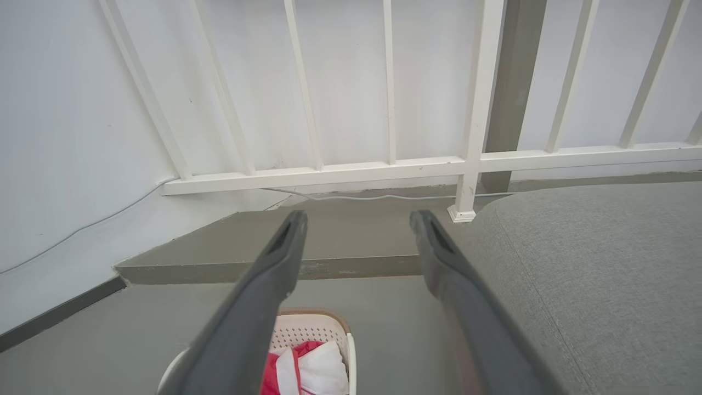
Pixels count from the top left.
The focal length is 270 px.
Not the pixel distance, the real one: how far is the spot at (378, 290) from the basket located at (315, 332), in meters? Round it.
0.22 m
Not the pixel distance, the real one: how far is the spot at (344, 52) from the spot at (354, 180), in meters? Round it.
0.41 m
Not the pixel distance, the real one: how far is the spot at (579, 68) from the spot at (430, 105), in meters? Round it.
0.40 m
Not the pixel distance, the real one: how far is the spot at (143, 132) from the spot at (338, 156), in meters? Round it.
0.59 m
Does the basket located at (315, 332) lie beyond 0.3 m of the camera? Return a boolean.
true
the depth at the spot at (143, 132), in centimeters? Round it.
71 cm
